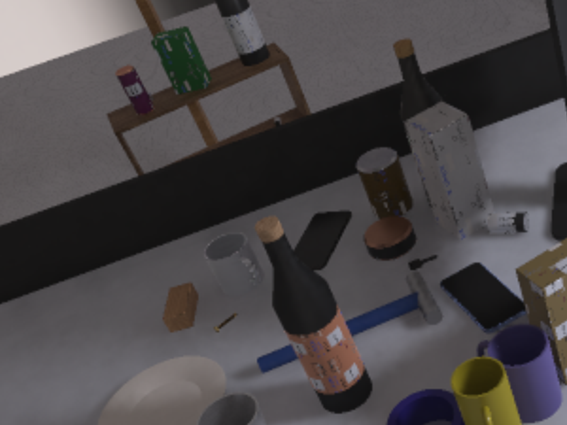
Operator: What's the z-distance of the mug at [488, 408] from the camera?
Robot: 0.98 m
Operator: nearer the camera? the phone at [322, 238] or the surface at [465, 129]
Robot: the surface at [465, 129]
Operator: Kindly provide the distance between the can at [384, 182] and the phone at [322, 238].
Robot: 0.16 m
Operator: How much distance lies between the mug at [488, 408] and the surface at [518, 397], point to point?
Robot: 0.08 m
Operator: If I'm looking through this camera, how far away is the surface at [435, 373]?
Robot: 1.20 m
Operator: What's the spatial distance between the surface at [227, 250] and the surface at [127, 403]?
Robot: 0.32 m
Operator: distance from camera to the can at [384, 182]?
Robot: 1.51 m
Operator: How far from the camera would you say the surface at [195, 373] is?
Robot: 1.38 m
